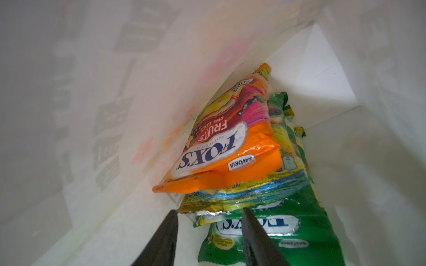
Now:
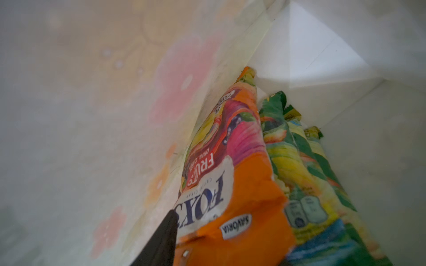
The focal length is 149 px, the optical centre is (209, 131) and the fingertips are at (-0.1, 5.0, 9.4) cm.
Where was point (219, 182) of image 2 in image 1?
[230, 138]
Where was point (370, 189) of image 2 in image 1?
[327, 175]
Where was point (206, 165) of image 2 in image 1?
[219, 127]
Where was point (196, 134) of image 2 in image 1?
[209, 105]
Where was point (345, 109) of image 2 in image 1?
[327, 119]
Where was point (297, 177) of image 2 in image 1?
[284, 146]
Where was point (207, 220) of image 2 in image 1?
[218, 159]
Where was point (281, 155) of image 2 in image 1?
[276, 132]
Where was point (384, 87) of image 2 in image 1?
[358, 111]
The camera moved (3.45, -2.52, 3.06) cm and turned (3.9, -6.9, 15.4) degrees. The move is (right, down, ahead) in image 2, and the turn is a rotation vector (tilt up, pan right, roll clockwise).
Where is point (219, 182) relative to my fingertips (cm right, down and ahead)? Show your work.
Same point in image 1: (230, 138)
Lens distortion: small
Corrected for the turn = (230, 138) rotated by (-3.9, 6.9, -15.4) degrees = (251, 140)
Shift in y = 140 - 182 = -42 px
Pixels from centre = 140 - 131 = 9 px
Depth = (focal length * move down - pixels from centre * move ahead) / shift = (149 * (-2.52) - 9 * 3.06) / (-42) = (-375.48 - 27.54) / (-42) = -403.02 / (-42) = 9.6 cm
Right of the camera: about 0.6 cm
Down from the camera: about 3.0 cm
From the fingertips = (right, down, depth) - fingertips = (0.6, 3.0, 9.6) - (-0.1, 5.0, 9.4) = (0.7, -2.0, 0.2) cm
Between the fingers? maybe
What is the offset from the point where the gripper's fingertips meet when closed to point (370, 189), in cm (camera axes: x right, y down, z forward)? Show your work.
Same point in image 1: (327, 175)
Lens distortion: small
Corrected for the turn = (327, 175) rotated by (-3.9, 6.9, -15.4) degrees = (372, 152)
Shift in y = 152 - 189 = -37 px
Pixels from centre = 152 - 131 = 21 px
Depth = (focal length * move down - pixels from centre * move ahead) / shift = (149 * (-2.52) - 21 * 3.06) / (-37) = (-375.48 - 64.26) / (-37) = -439.74 / (-37) = 11.9 cm
Right of the camera: about 12.8 cm
Down from the camera: about 4.3 cm
From the fingertips = (right, down, depth) - fingertips = (12.8, 4.3, 11.9) - (-0.1, 5.0, 9.4) = (12.9, -0.7, 2.5) cm
Between the fingers? no
